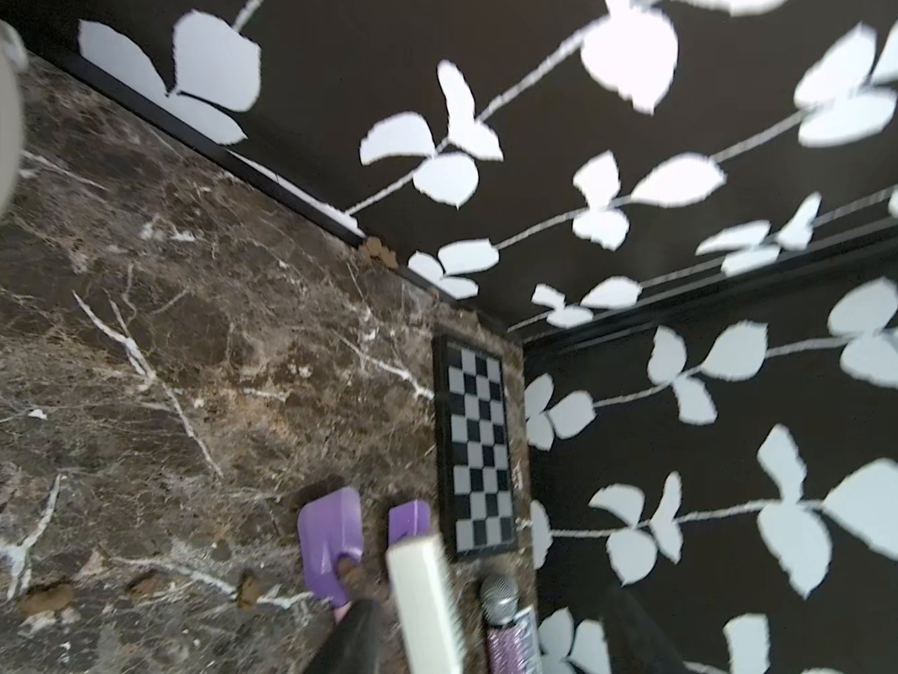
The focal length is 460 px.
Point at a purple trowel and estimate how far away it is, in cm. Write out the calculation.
Location: (331, 515)
Edges: (301, 550), (363, 545)
Apparent size = √((363 − 301)² + (550 − 545)²) = 62 px
Physical size ≈ 6.4 cm
Distance from the camera = focal length × physical size / apparent size = 460 × 6.4 / 62 = 47.5 cm
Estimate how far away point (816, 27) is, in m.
0.389
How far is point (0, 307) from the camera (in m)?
0.304
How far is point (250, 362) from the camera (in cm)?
43.6
